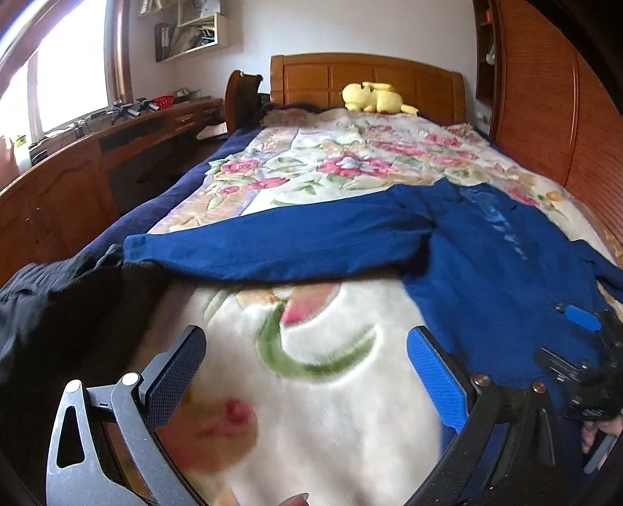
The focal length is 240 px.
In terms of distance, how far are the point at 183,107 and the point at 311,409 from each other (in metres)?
1.317

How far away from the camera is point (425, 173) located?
18.61 inches

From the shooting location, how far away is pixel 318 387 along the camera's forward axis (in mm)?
143

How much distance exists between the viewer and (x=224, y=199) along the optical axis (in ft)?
1.245

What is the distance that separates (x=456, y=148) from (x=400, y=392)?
0.945 metres

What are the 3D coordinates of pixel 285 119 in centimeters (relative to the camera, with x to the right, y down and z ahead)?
(-10.2, -68.2, 101.5)

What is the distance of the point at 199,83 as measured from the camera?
3.734 ft

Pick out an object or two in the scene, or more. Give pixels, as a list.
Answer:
- black garment (58, 304)

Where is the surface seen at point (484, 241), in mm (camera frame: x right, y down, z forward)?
(242, -25, 259)

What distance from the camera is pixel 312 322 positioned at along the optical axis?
18.5cm

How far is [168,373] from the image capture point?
0.068 metres

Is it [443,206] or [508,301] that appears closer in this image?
[508,301]

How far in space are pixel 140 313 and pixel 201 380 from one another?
0.091m

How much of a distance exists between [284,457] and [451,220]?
0.349 metres

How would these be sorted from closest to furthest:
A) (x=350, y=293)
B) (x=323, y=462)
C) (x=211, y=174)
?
1. (x=323, y=462)
2. (x=350, y=293)
3. (x=211, y=174)

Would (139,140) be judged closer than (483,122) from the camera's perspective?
Yes

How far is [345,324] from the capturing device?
0.599 feet

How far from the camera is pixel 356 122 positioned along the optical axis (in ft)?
3.181
